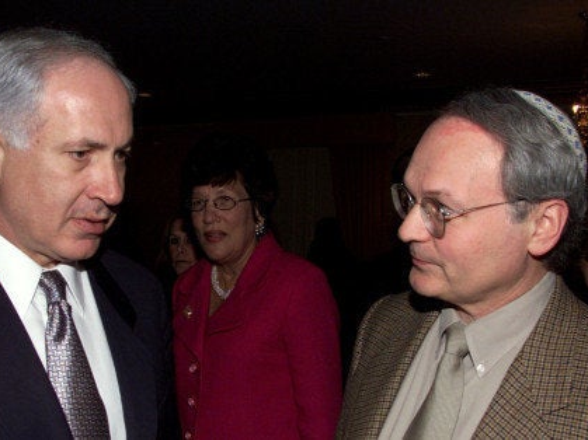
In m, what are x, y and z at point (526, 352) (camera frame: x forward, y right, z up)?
(1.53, 0.51, -0.29)

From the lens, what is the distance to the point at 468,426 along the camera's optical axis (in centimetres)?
153

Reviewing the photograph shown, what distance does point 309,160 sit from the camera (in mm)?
11429

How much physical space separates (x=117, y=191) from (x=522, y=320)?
0.97 meters

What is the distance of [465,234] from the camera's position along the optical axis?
5.03ft

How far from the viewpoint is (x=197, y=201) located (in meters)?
2.70

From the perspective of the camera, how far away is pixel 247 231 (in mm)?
2650

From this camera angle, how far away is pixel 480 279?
1553mm

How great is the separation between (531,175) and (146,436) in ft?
3.33

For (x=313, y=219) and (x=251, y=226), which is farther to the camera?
(x=313, y=219)

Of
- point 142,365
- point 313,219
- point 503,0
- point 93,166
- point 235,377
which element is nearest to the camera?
point 93,166

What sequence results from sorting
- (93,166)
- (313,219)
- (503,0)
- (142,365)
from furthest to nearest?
1. (313,219)
2. (503,0)
3. (142,365)
4. (93,166)

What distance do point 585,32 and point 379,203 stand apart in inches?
192

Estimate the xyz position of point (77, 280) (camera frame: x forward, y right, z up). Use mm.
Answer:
(1545, -506, -143)

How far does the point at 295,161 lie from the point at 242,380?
9311 millimetres

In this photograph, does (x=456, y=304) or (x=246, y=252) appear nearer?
(x=456, y=304)

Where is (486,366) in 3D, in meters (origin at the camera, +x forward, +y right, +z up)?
(1.58, 0.44, -0.34)

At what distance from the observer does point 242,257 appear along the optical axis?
8.72ft

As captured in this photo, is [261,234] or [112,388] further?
[261,234]

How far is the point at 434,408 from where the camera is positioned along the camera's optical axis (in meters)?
1.58

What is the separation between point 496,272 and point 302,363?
3.01 feet

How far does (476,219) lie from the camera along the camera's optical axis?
1.53 m

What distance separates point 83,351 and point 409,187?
833 mm
